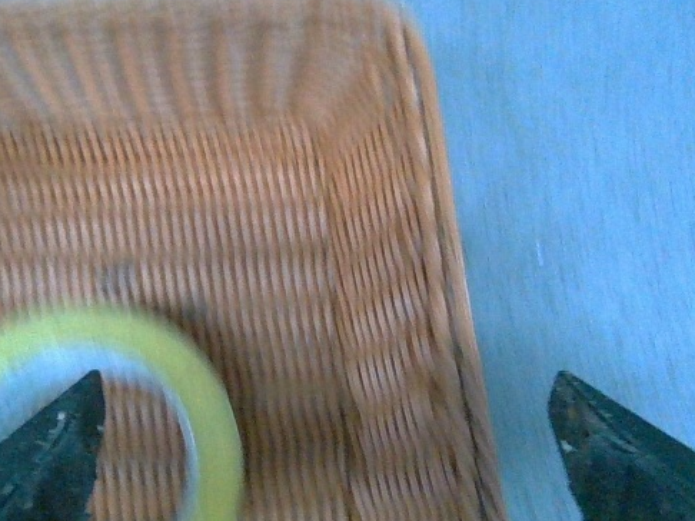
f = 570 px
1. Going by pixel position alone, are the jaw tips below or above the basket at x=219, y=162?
below
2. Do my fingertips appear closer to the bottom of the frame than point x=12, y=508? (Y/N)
N
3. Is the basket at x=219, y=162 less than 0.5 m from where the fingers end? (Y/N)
Y
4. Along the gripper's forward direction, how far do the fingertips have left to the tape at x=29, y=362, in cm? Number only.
6.7
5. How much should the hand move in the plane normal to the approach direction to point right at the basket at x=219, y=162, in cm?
left: 3.3; down: 2.7
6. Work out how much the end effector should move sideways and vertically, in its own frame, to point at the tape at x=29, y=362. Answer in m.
left: 0.086; down: 0.052
